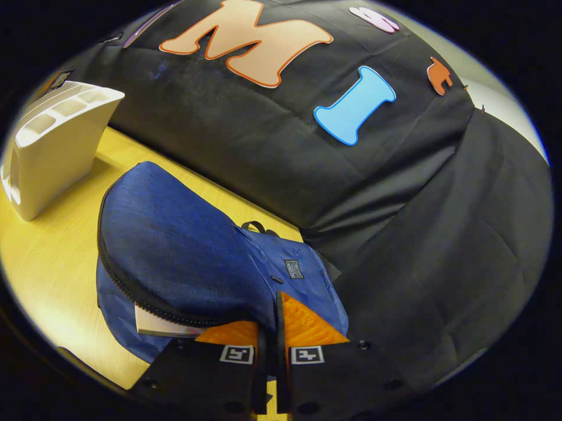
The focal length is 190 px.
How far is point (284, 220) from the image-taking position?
2.107 ft

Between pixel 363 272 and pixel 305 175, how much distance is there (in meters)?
0.52

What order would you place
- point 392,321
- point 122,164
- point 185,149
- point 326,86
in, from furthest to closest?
point 392,321, point 185,149, point 326,86, point 122,164

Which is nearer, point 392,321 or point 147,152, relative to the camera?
point 147,152

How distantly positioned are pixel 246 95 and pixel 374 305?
3.031ft

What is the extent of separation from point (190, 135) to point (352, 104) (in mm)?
456

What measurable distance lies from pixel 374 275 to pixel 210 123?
2.737 feet

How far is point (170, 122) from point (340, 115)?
0.47 meters

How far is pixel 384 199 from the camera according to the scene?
2.026 feet

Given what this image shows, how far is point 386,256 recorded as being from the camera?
65.8 centimetres

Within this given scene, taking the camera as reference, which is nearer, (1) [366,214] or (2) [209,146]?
(2) [209,146]

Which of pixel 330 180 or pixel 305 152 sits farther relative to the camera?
pixel 330 180

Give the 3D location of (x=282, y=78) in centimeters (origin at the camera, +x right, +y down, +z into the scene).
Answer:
(0.7, -37.9, 36.3)

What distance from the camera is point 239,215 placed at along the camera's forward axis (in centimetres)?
50.2

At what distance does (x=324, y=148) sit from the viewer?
0.49 m

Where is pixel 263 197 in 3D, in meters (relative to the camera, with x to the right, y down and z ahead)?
(-0.055, -0.046, 0.575)

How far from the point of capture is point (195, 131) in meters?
0.43

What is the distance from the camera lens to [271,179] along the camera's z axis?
0.54 metres

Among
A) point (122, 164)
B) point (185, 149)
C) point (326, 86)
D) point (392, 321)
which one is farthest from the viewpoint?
point (392, 321)

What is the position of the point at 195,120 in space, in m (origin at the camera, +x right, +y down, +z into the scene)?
(-0.223, -0.273, 0.408)

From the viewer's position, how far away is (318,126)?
453 millimetres

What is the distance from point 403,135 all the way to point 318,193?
38.4cm

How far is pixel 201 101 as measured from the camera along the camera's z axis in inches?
14.82
